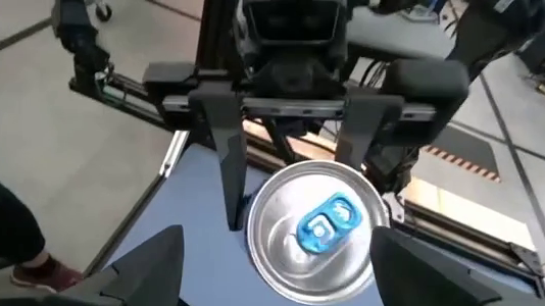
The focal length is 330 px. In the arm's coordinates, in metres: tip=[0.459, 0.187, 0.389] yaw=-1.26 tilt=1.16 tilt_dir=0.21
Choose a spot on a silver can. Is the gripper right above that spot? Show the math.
Silver can: at (318, 209)
Spot straight below the gripper: (275, 254)
Gap right in the image: about 0.013 m
Gap up in the image: about 0.014 m
Image right, in the arm's axes = (cos(yaw), sin(yaw)) = (cos(-1.26), sin(-1.26)) = (0.306, -0.952)
Image up, in the arm's axes = (-sin(yaw), cos(yaw)) = (0.952, 0.306)
Move = gap right * image right + gap up * image up = 0.013 * (0.306, -0.952) + 0.014 * (0.952, 0.306) = (0.017, -0.008) m
New position = tip + move = (0.459, 0.187) + (0.017, -0.008) = (0.476, 0.179) m
Length of the move = sqrt(0.017^2 + (-0.008)^2) = 0.019 m
Lined up (within 0.02 m)? 0.019 < 0.02, so yes
